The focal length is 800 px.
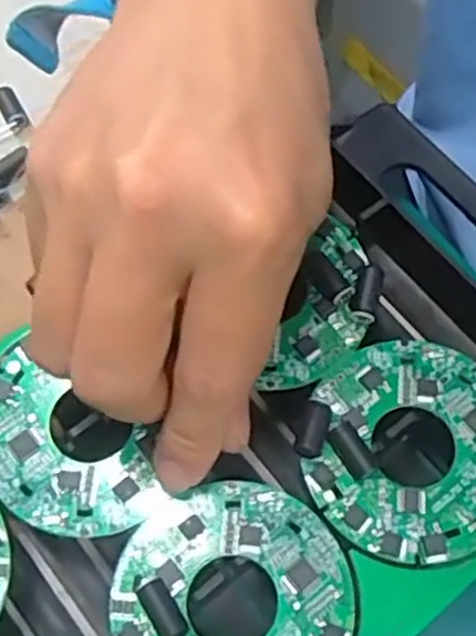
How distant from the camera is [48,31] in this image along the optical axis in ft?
0.834

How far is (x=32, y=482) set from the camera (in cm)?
24.2

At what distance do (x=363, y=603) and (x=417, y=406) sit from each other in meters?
0.062

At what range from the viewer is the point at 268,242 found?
0.185 m

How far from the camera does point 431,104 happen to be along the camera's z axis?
14.77 inches

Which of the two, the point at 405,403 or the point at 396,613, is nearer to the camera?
the point at 396,613

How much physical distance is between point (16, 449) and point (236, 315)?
0.093m

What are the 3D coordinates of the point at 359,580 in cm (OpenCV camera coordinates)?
(3.5, 7.6, 22.9)

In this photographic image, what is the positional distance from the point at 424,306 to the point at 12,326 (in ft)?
0.506

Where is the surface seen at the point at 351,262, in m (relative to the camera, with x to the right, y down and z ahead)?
(0.038, -0.019, 0.269)

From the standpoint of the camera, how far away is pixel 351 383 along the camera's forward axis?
0.253 meters

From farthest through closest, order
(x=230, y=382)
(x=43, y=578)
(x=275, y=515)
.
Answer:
(x=43, y=578)
(x=275, y=515)
(x=230, y=382)

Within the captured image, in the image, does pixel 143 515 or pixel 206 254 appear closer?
pixel 206 254

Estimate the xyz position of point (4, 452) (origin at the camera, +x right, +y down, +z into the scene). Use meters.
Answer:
(-0.071, 0.041, 0.245)

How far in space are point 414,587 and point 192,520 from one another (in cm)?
6.7

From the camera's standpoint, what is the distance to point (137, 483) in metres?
0.242

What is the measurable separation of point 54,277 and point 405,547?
12.6 cm

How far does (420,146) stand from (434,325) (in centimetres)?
6.8

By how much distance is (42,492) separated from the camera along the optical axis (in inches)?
9.49

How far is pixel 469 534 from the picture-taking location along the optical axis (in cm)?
23.4

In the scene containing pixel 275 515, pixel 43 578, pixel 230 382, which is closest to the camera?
pixel 230 382

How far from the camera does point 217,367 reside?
0.204 meters

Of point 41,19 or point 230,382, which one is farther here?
point 41,19
